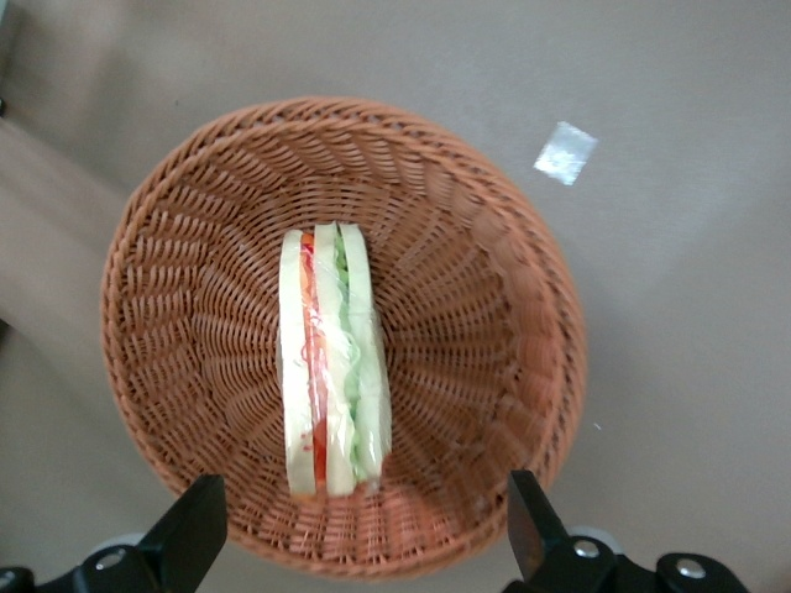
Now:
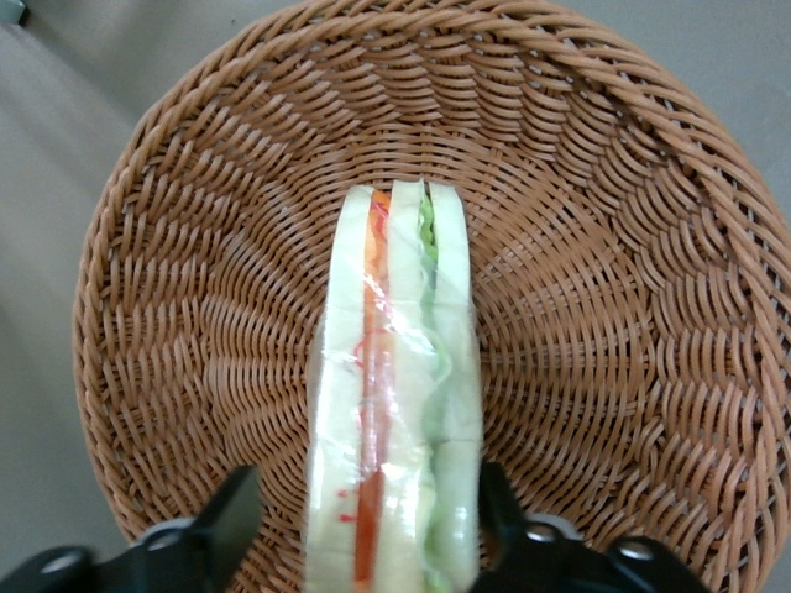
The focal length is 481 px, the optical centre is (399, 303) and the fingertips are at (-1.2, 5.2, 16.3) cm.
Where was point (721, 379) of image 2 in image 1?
[539, 333]
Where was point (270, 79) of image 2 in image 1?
[216, 164]
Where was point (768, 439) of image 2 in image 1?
[559, 369]
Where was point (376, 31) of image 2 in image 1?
[285, 131]
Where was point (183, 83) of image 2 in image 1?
[154, 174]
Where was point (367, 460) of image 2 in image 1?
[315, 415]
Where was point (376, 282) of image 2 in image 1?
[309, 304]
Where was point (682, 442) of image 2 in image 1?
[527, 374]
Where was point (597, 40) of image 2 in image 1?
[430, 132]
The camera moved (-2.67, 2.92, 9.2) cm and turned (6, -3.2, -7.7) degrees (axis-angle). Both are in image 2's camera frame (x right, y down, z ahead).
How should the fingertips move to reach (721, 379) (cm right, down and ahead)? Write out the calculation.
Same point in image 1: (539, 333)
Lens distortion: small
Without the rotation = (539, 333) rotated by (-6, 3.2, 7.7) degrees = (562, 406)
Shift in x = 562 - 721 = -159 px
Pixels from centre = 562 - 399 = 163 px
Depth = (focal length * move right - pixels from centre * move ahead) / shift = (481 * (-2.67) - 163 * 9.2) / (-159) = (-1284.27 - 1499.6) / (-159) = -2783.87 / (-159) = 17.5 cm
Right of the camera = (x - centre x) * depth / focal length = (721 - 399) * 17.5 / 481 = 11.7 cm
Down from the camera = (y - centre y) * depth / focal length = (379 - 303) * 17.5 / 481 = 2.8 cm
Offset = (right, down, depth) - fingertips = (11.7, 2.8, 17.5) - (-1.2, 5.2, 16.3) = (12.9, -2.4, 1.2) cm
Between the fingers? no
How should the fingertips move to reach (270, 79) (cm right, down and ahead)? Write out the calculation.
Same point in image 1: (216, 164)
Lens distortion: small
Without the rotation = (216, 164) rotated by (-6, 3.2, 7.7) degrees = (266, 199)
Shift in y = 199 - 79 = 120 px
Pixels from centre = 199 - 303 = -104 px
Depth = (focal length * move down - pixels from centre * move ahead) / shift = (481 * 2.92 - (-104) * 9.2) / 120 = (1404.52 - (-956.8)) / 120 = 2361.32 / 120 = 19.7 cm
Right of the camera = (x - centre x) * depth / focal length = (270 - 399) * 19.7 / 481 = -5.3 cm
Down from the camera = (y - centre y) * depth / focal length = (79 - 303) * 19.7 / 481 = -9.2 cm
Offset = (right, down, depth) - fingertips = (-5.3, -9.2, 19.7) - (-1.2, 5.2, 16.3) = (-4.1, -14.4, 3.4) cm
Between the fingers? no
